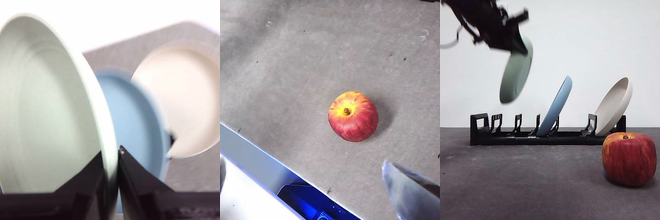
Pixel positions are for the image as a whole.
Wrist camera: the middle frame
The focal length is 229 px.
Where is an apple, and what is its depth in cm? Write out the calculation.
Pixel: (353, 116)
Endpoints: (335, 98), (371, 134)
Span in pixels = sqrt((371 - 335)^2 + (134 - 98)^2) = 51 px
Physical span ≈ 7.3 cm
Depth = focal length * physical span / span in pixels = 229 * 7.3 / 51 = 32.8 cm
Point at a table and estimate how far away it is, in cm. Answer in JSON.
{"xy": [292, 67], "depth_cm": 46.4}
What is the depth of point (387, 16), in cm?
42.3
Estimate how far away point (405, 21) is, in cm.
40.6
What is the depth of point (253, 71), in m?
0.502
